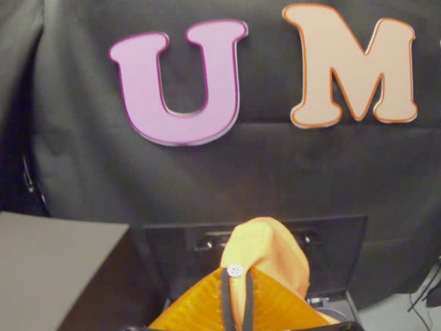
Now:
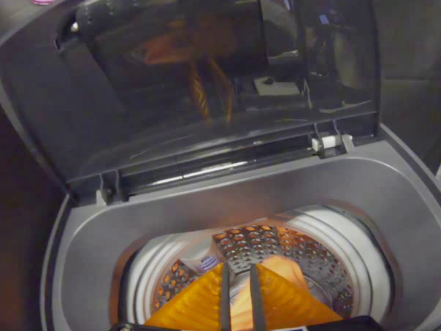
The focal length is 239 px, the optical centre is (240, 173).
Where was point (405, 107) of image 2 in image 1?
[391, 251]
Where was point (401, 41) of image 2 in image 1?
[399, 208]
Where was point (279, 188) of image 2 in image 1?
hidden
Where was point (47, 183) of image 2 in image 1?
[157, 295]
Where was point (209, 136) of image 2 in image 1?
hidden
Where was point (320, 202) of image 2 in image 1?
hidden
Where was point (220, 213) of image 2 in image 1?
hidden
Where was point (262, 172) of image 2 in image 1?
hidden
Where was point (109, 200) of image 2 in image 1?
hidden
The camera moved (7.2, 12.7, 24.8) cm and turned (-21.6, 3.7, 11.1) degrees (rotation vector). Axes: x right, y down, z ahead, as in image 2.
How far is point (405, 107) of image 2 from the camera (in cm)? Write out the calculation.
Same point in image 1: (391, 251)
Lens distortion: too large to triangulate
Depth by eye ≈ 47.0 cm
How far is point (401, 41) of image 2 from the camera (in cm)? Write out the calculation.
Same point in image 1: (399, 208)
Lens distortion: too large to triangulate
Depth by eye ≈ 34.1 cm
